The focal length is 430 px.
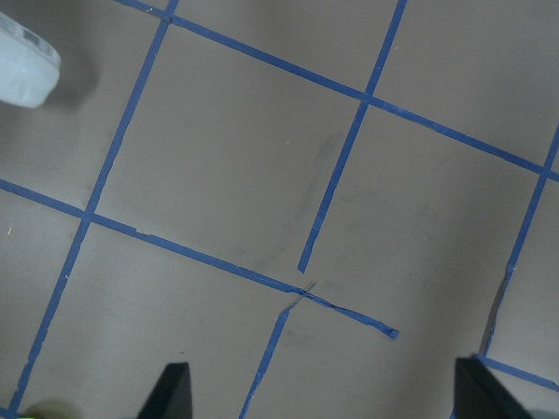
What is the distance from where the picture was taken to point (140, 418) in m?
0.112

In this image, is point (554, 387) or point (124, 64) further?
point (554, 387)

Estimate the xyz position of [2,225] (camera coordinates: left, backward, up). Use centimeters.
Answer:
(30.4, -47.9, -1.7)

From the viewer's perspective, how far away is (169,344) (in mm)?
492

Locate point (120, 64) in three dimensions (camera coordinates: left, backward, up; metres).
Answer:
(0.176, -0.486, 0.161)

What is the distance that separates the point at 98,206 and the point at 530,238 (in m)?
0.509

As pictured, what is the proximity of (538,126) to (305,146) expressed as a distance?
0.286 m

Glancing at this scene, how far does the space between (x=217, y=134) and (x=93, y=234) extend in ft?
0.583

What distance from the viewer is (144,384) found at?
0.490 m

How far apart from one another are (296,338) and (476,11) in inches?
17.38

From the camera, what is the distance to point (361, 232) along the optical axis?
0.506 meters

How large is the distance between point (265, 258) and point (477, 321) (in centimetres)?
26.7

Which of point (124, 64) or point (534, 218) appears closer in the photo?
point (124, 64)

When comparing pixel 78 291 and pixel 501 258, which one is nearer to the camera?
pixel 78 291

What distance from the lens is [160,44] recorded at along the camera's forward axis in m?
0.489

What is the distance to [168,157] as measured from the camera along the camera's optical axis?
0.490 metres

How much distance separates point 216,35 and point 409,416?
1.635 feet

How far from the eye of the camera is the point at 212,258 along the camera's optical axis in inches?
19.46

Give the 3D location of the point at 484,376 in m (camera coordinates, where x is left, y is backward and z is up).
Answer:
(-0.061, -0.128, -0.050)

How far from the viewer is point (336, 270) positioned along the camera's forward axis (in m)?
0.504

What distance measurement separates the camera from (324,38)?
1.644 feet
